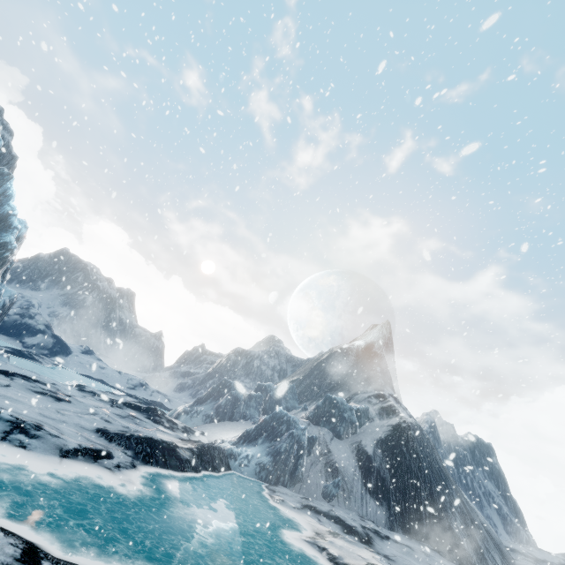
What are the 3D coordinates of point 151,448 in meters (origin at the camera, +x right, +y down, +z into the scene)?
(-7.14, 9.01, 15.38)

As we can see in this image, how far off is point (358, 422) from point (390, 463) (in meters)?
6.66

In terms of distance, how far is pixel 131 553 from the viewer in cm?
732

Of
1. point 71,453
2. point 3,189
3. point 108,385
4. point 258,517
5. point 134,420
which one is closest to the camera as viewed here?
point 71,453

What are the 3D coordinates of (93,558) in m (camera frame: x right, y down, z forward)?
(-4.35, 6.34, 6.49)

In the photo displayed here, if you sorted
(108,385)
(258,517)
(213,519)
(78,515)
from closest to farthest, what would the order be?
(78,515) < (213,519) < (258,517) < (108,385)

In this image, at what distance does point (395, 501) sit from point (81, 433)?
26.6 meters

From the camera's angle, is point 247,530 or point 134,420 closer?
point 247,530

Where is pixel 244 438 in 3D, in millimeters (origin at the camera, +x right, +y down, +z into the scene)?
(-3632, 15082, 27344)

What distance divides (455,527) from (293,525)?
19623mm

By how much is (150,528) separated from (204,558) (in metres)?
1.96

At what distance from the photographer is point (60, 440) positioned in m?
11.5

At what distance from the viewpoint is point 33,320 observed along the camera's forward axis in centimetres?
5159

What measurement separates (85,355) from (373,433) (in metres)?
54.9

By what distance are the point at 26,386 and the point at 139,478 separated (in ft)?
37.4

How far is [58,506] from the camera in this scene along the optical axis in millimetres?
7984

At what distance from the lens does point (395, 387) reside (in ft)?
184

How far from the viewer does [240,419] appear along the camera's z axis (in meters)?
38.4

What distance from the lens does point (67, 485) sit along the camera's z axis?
9164 millimetres

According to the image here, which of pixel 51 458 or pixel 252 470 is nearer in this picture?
pixel 51 458

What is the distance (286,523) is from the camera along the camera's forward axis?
1540 centimetres

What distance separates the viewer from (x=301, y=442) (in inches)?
1087

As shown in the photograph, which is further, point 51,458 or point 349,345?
point 349,345
